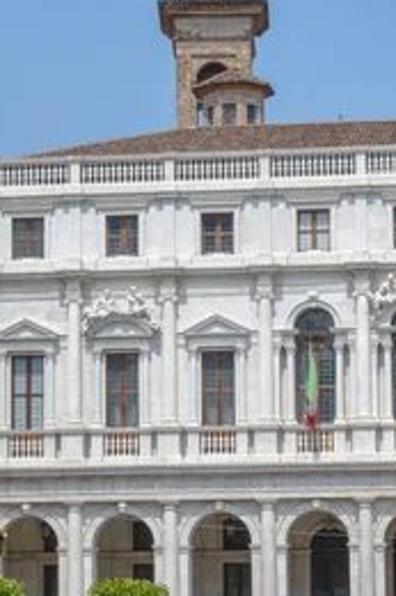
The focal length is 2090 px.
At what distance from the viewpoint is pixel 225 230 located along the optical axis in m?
57.9

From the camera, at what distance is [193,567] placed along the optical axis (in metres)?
58.7

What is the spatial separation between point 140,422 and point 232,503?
3.36 metres

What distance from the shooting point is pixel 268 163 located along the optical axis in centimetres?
5779

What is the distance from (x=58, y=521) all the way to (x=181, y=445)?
3916 mm

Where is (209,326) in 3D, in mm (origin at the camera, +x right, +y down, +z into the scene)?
(314, 784, 57309)

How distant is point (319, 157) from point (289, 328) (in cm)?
487

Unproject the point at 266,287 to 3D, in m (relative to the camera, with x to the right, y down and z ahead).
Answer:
(1.88, -0.28, 57.14)

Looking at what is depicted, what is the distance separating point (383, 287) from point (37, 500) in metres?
11.0

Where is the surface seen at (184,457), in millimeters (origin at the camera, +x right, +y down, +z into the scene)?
(-371, 4305, 56607)

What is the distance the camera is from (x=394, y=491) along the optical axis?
5566 cm

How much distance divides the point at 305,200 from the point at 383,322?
4019 mm

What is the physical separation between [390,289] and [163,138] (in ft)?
30.3

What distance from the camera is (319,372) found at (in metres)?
56.8

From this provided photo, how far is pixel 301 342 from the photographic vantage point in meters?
57.1

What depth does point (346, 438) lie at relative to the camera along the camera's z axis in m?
56.0

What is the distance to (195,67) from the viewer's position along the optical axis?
7087 cm

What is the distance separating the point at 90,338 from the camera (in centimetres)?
5785
